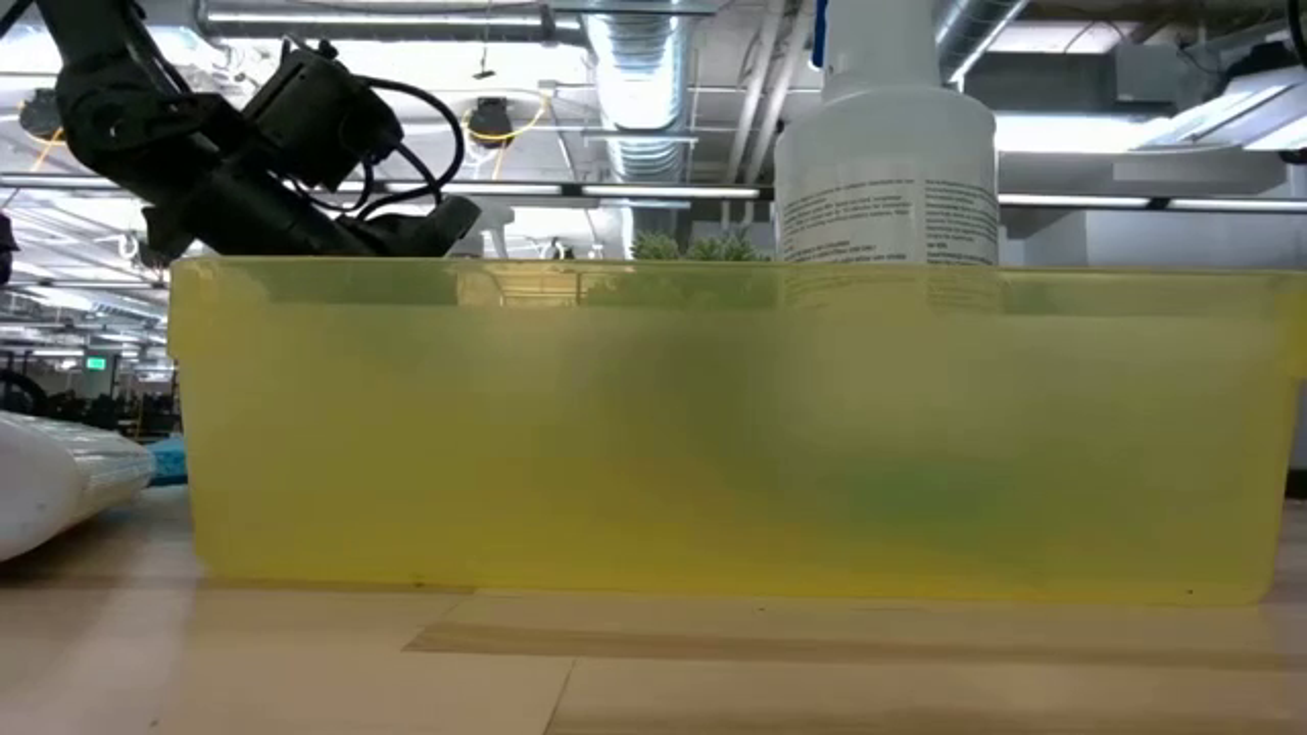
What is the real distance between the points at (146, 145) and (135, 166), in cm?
1.3
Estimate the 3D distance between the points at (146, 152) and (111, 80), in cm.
4.3
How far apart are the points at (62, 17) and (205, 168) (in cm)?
10.6
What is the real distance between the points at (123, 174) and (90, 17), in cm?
10.0
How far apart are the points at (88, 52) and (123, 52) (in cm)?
2.3
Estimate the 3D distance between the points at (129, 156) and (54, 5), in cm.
10.5
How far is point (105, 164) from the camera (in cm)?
37.4
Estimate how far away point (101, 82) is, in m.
0.37
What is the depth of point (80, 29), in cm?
38.6
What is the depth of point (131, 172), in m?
0.38
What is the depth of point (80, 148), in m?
0.37
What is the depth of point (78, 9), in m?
0.39
